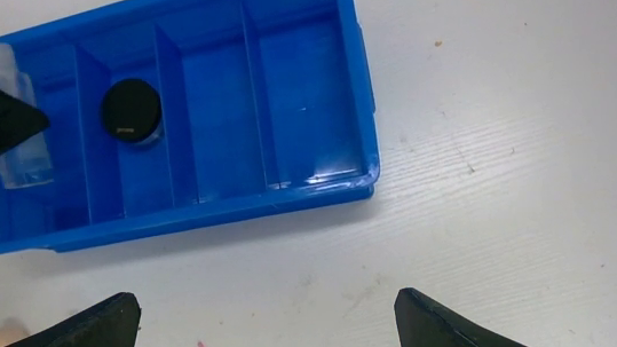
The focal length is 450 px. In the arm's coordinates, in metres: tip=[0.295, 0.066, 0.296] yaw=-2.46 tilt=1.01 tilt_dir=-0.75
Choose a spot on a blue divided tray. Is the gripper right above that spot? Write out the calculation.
Blue divided tray: pixel (250, 50)
Where the gripper would land: (342, 295)
Gap right in the image: about -0.070 m
Gap up in the image: about 0.219 m
Image right, in the arm's axes = (cos(yaw), sin(yaw)) = (cos(-2.46), sin(-2.46)) = (-0.777, -0.630)
Image up, in the arm's axes = (-sin(yaw), cos(yaw)) = (0.630, -0.777)
Move = gap right * image right + gap up * image up = -0.070 * (-0.777, -0.630) + 0.219 * (0.630, -0.777) = (0.192, -0.126) m
Target = tip + move = (0.295, 0.066) + (0.192, -0.126) = (0.487, -0.060) m
Distance to move = sqrt(0.192^2 + (-0.126)^2) = 0.230 m
Lined up (within 0.02 m)? 0.230 >= 0.02, so no
